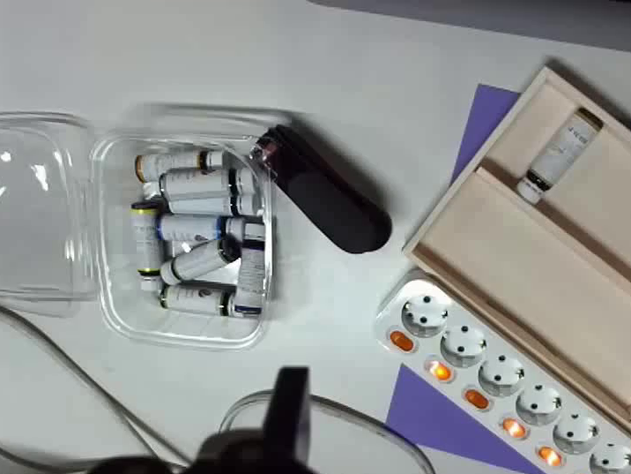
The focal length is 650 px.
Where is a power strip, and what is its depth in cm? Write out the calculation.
Pixel: (513, 395)
Edge pixels: (505, 441), (556, 377)
Apparent size = √((556 - 505)² + (441 - 377)²) = 82 px
Physical size ≈ 7.4 cm
Depth = focal length × physical size / apparent size = 650 × 7.4 / 82 = 58.7 cm
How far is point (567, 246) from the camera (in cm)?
54.1
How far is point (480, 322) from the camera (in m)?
0.538
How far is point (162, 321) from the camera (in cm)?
61.1
